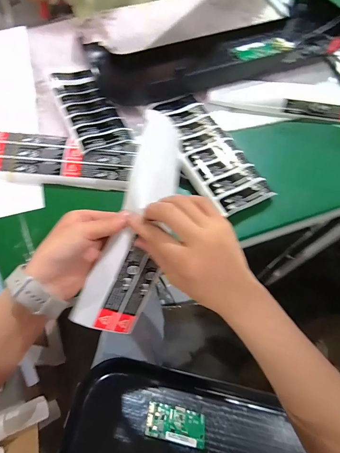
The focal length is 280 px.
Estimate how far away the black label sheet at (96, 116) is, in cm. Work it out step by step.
Edges: (58, 73), (111, 150)
Real size: about 15.5 cm
Apparent size = sqrt((111 - 58)^2 + (150 - 73)^2) = 93 px
Depth = focal length * real size / apparent size = 280 * 15.5 / 93 = 46.7 cm
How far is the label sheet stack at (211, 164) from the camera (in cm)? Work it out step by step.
Edges: (163, 102), (249, 208)
Real size: about 20.6 cm
Apparent size = sqrt((249 - 163)^2 + (208 - 102)^2) = 136 px
Depth = focal length * real size / apparent size = 280 * 20.6 / 136 = 42.4 cm
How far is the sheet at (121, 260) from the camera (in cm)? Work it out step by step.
Edges: (169, 118), (91, 329)
Real size: about 24.9 cm
Apparent size = sqrt((169 - 91)^2 + (329 - 118)^2) = 225 px
Depth = focal length * real size / apparent size = 280 * 24.9 / 225 = 31.0 cm
